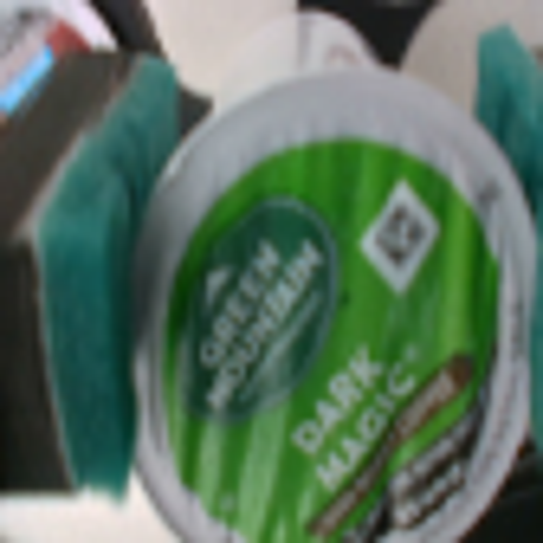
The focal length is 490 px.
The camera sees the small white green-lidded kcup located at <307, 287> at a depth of 0.12 m.
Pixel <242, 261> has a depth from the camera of 0.12 m.
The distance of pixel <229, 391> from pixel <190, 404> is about 0.01 m.
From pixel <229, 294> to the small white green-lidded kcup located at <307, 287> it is 0.02 m.
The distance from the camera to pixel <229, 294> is 0.12 m.
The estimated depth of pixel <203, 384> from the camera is 0.12 m.
